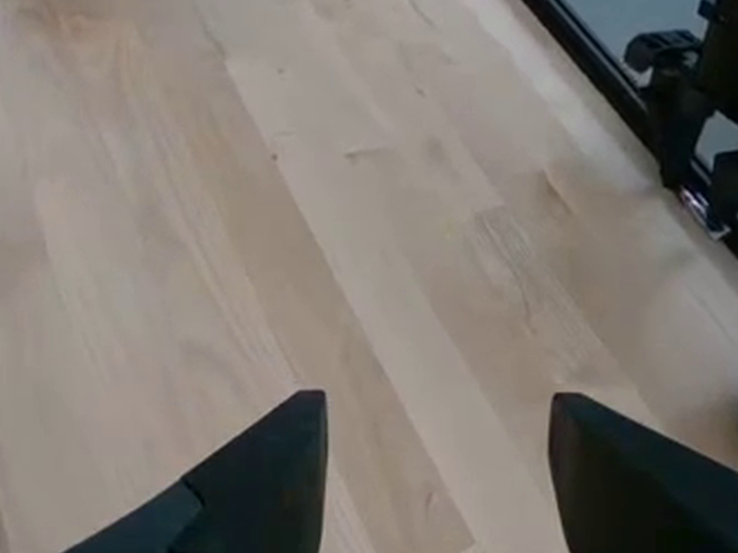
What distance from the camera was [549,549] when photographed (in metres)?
0.344

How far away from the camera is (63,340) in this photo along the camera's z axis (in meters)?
0.341

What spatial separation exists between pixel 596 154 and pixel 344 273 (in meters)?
0.245

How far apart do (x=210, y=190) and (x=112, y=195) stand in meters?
0.054

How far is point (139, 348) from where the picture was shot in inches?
13.71

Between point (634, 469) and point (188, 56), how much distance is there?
466 mm

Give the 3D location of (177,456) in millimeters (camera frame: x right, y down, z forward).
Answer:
(-86, 81, 322)

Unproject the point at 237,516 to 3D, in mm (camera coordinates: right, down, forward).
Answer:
(-12, 22, 66)

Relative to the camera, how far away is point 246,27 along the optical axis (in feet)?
1.708

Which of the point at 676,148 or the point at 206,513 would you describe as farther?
the point at 676,148

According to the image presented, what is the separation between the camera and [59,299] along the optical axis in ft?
1.157

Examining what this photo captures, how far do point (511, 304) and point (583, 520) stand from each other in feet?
1.131

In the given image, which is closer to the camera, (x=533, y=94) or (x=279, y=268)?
(x=279, y=268)

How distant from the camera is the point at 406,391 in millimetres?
375

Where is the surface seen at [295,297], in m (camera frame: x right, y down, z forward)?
(-0.040, 0.012, 0.391)

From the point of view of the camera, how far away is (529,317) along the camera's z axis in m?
0.429

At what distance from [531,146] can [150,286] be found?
0.978ft

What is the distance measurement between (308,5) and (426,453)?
1.203ft

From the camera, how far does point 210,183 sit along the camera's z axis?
16.68 inches

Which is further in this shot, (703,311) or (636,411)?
(703,311)

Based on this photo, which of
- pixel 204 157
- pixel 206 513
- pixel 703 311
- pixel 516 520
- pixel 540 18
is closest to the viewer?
pixel 206 513

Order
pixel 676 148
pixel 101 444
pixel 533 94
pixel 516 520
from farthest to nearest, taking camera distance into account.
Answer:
pixel 533 94
pixel 676 148
pixel 516 520
pixel 101 444

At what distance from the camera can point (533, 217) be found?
19.03 inches
